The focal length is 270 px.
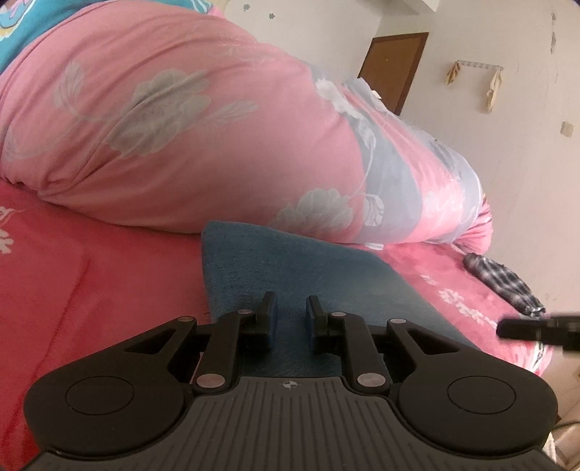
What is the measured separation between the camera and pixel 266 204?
279mm

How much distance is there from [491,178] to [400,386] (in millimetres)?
1635

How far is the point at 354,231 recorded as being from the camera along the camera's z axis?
1.215 ft

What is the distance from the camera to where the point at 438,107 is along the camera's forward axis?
58.36 inches

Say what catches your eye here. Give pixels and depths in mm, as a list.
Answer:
- brown door (393,69): 1792 mm
- rolled pink floral quilt (163,120): 202 mm
- black-and-white checked cloth (504,281): 535 mm
- folded blue garment (290,268): 189 mm
- pink bed sheet (91,283): 157 mm

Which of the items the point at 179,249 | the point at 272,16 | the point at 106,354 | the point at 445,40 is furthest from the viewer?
the point at 272,16

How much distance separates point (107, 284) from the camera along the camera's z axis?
0.540ft

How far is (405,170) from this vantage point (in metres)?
0.397

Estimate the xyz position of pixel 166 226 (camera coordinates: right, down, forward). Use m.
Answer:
(-0.125, -0.015, 0.254)

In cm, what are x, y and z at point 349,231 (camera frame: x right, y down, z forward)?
(8.0, -1.3, 36.5)

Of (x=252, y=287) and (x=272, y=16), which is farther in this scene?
(x=272, y=16)

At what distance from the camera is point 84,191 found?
0.668ft

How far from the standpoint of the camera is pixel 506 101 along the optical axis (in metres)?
1.057

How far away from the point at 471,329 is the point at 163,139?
0.414 m

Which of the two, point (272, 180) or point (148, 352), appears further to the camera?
point (272, 180)

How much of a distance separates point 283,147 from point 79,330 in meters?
0.242

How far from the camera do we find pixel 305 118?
0.287m

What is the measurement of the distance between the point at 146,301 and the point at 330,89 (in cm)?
36.2
